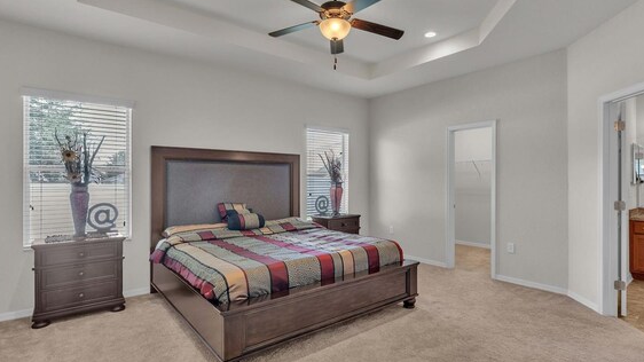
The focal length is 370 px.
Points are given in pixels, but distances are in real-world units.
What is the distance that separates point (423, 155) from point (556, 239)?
212 centimetres

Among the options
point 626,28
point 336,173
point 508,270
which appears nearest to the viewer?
point 626,28

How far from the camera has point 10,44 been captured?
11.5 feet

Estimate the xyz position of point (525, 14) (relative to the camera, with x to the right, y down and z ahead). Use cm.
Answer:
(180, -147, 316)

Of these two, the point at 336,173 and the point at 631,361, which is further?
the point at 336,173

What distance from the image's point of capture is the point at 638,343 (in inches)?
106

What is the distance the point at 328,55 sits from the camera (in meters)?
4.70

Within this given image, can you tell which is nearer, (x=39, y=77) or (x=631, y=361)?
(x=631, y=361)

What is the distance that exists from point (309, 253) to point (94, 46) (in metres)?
3.09

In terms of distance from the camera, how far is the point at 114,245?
11.9 ft

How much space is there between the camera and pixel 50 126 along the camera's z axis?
3693mm

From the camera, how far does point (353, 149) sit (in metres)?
6.15

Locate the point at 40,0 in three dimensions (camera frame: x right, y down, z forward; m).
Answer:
(-2.29, -1.47, 3.12)

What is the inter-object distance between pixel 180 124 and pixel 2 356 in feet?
8.63

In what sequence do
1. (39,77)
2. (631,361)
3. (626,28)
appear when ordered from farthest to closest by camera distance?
(39,77) → (626,28) → (631,361)

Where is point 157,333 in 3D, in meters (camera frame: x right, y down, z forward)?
(-1.35, 1.26, 3.06)

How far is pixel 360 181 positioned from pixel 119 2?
4.11 metres

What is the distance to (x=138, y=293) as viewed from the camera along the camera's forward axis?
4075 millimetres

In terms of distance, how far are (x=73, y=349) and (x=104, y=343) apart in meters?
0.20

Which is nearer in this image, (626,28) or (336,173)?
(626,28)

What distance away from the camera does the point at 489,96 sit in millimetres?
4648

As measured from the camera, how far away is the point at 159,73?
4266 mm

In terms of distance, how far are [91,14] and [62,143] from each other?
4.20 ft
